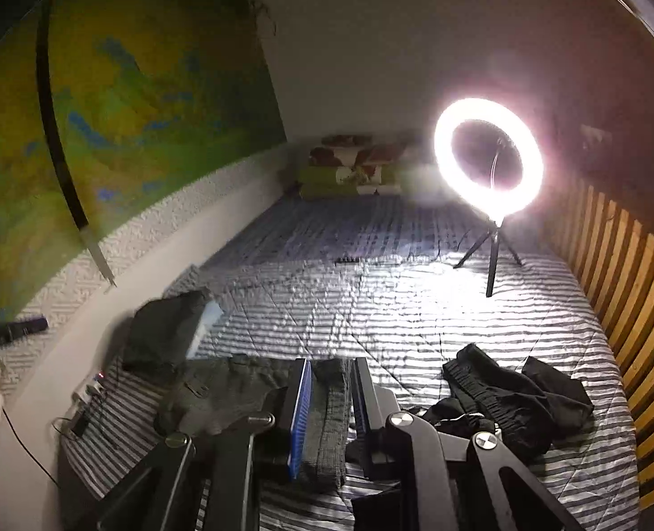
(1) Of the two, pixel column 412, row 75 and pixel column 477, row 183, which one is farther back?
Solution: Pixel column 412, row 75.
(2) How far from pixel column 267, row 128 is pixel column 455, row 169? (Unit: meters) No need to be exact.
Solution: ~1.4 m.
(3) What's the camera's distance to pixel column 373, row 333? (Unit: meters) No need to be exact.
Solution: ~0.6 m.
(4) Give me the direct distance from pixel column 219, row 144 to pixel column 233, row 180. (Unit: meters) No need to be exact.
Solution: ~0.2 m.
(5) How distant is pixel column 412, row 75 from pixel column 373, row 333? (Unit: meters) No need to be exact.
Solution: ~1.6 m.
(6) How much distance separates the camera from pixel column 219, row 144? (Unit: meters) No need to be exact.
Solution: ~1.2 m.
